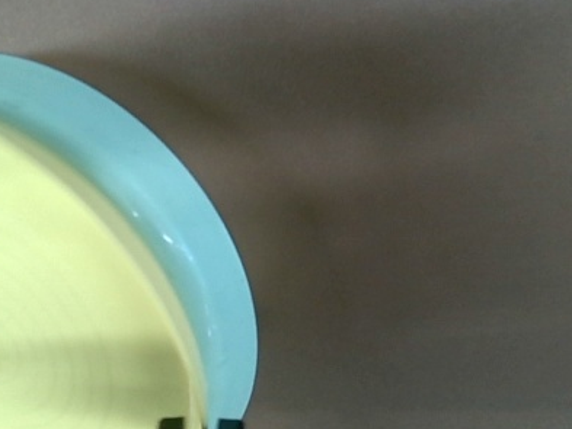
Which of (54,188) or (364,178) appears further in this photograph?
(364,178)

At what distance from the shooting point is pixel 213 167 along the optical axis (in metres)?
0.17

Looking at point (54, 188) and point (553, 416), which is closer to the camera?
point (54, 188)

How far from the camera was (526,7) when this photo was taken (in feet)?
0.45

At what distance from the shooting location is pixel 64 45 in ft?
0.55

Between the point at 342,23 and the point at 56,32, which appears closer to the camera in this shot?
the point at 342,23

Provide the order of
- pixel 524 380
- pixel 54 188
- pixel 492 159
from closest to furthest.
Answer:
pixel 54 188
pixel 492 159
pixel 524 380

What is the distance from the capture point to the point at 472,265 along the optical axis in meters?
0.16

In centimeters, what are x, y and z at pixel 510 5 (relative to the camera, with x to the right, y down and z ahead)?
(5.1, -4.8, 13.6)

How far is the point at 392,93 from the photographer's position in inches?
5.90

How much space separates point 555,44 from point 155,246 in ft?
0.34

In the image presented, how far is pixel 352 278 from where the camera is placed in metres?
0.17

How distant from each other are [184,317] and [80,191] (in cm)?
3.8

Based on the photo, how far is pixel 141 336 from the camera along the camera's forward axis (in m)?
0.15

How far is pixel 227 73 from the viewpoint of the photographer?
159 mm

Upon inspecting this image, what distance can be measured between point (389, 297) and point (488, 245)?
0.03 meters

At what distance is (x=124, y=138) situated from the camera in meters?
0.13

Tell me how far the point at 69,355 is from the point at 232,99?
87 mm

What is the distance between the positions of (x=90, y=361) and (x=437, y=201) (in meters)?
0.11

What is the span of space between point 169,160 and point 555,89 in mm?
94

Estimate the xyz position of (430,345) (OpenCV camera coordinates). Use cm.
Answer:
(4.4, 4.0, 17.3)

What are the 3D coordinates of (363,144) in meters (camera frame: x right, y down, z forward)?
(0.021, -0.019, 0.156)

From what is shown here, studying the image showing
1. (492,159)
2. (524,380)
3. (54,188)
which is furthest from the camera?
(524,380)
